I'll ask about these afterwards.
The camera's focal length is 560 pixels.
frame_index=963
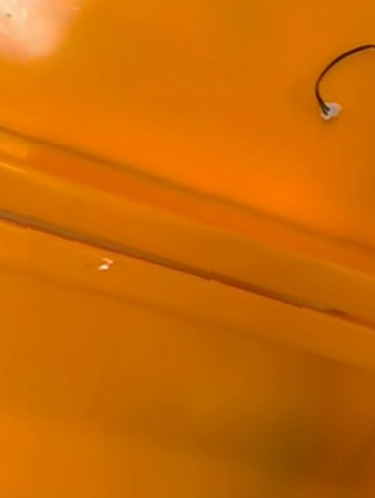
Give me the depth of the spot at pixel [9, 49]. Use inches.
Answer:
8.9 inches, roughly.
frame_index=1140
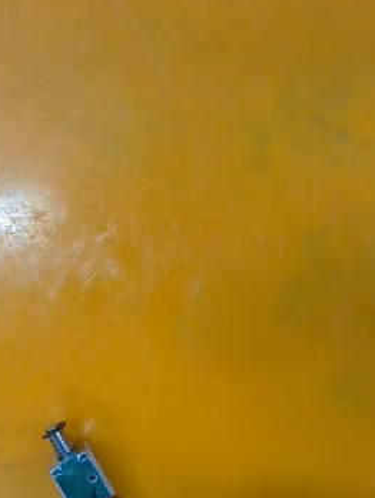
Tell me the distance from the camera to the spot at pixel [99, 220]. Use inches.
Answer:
I'd estimate 5.6 inches.
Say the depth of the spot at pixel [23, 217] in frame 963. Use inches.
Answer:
Its depth is about 7.0 inches.
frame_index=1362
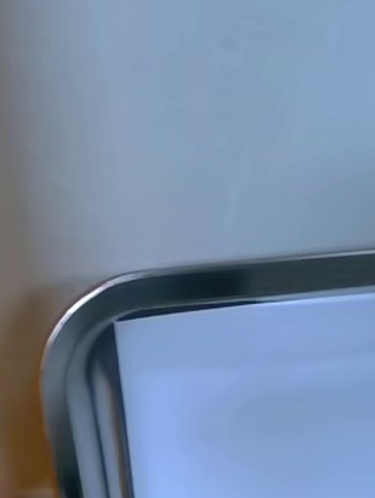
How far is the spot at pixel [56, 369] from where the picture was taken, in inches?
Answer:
The spot at pixel [56, 369] sits about 7.1 inches away.
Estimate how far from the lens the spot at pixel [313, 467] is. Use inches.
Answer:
8.8 inches.
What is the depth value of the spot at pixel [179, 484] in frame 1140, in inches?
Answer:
That's 5.6 inches.
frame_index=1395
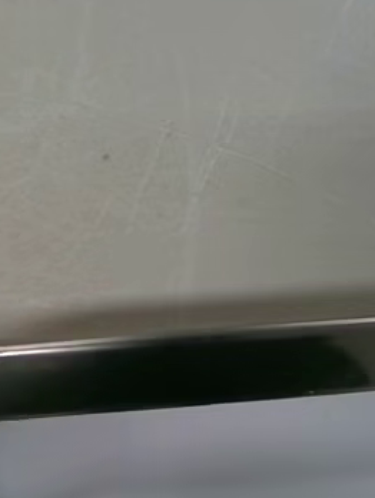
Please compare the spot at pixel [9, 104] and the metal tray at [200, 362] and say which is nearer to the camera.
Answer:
The metal tray at [200, 362] is nearer.
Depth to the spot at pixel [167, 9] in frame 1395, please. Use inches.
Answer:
Roughly 3.9 inches from the viewpoint.
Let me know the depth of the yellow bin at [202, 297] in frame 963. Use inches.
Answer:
I'd say 7.3 inches.
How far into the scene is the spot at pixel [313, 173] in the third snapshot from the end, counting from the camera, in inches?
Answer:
Roughly 5.6 inches from the viewpoint.
